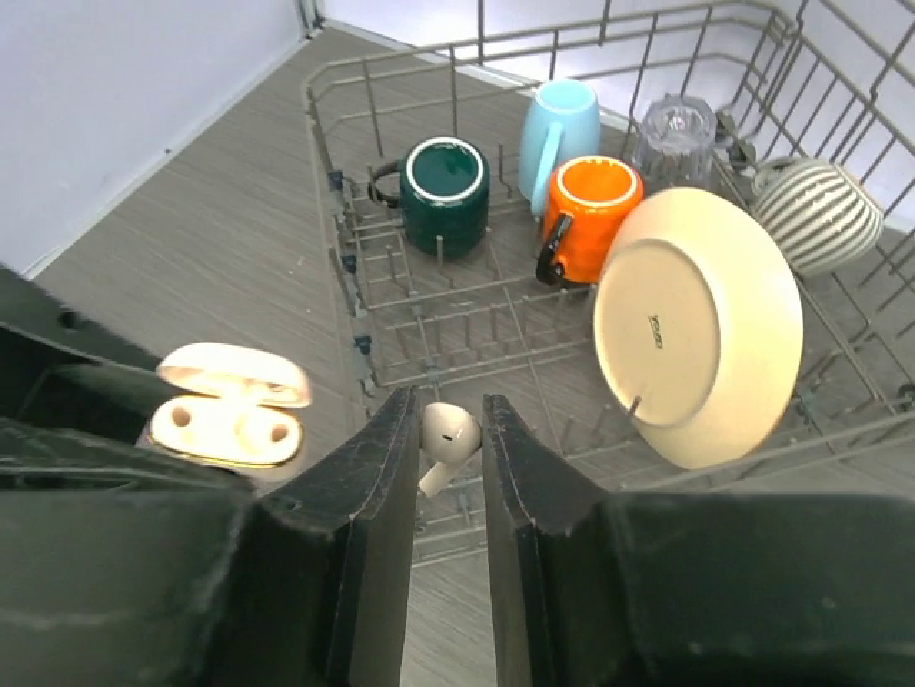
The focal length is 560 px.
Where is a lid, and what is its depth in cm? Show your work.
Position in the image: (220, 371)
Edge pixels: (164, 359), (309, 387)
Size in the image = sqrt((309 - 164)^2 + (387 - 359)^2) = 148 px
True size: about 5.1 cm
Depth = focal length * true size / size in the image = 560 * 5.1 / 148 = 19.3 cm
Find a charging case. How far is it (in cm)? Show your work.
Position in the image: (226, 422)
Edge pixels: (222, 464), (239, 346)
Size in the image = sqrt((239 - 222)^2 + (464 - 346)^2) = 119 px
True size: about 4.1 cm
Depth = focal length * true size / size in the image = 560 * 4.1 / 119 = 19.3 cm
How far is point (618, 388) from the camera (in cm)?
44.3
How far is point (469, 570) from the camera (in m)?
0.451
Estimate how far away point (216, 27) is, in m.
0.747
